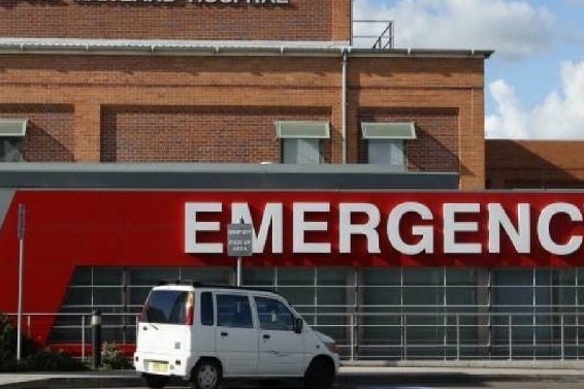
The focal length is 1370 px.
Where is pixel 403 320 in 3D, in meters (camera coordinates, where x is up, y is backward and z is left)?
(-2.78, -30.36, -2.47)

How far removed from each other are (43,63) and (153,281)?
10981mm

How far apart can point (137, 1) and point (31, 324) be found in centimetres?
1419

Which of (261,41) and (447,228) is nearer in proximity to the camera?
(447,228)

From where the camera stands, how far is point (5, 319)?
1050 inches

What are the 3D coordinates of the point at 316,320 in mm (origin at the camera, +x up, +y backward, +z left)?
(-2789, -30427, -536)

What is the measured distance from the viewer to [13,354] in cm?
2638

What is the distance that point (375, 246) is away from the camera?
30331mm

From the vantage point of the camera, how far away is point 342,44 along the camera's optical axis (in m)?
40.6

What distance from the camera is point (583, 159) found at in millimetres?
50831

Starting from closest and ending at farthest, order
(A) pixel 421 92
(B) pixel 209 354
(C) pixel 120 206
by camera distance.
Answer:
(B) pixel 209 354, (C) pixel 120 206, (A) pixel 421 92

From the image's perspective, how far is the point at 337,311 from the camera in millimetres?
30590

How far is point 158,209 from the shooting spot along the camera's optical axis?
2999 centimetres

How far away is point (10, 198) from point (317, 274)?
6.95 meters

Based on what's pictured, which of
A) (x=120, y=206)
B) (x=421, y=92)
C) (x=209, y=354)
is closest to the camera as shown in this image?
(x=209, y=354)

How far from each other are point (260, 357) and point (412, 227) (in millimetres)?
8594

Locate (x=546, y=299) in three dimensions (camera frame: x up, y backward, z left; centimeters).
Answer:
(-237, -3101, -572)

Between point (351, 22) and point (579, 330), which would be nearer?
point (579, 330)

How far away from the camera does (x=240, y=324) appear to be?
74.2 feet

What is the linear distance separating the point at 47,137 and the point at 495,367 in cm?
1577

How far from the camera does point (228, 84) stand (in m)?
39.1

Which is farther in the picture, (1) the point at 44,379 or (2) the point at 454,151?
(2) the point at 454,151

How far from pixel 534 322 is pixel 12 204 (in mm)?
11831
